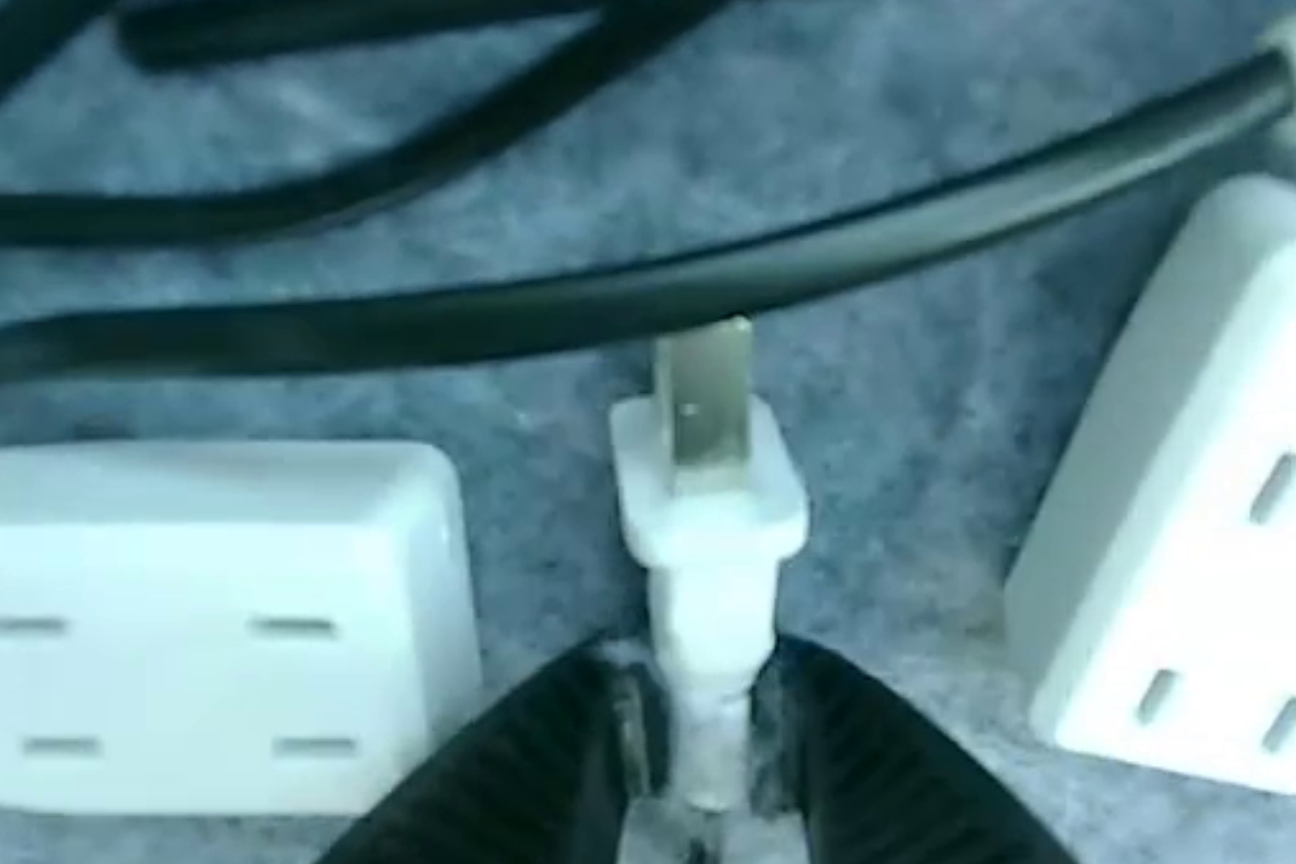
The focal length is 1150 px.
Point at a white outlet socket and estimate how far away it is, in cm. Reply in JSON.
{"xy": [195, 627], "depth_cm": 10.2}
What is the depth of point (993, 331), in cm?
10.6
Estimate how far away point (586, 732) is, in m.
0.104
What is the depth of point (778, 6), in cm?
9.5
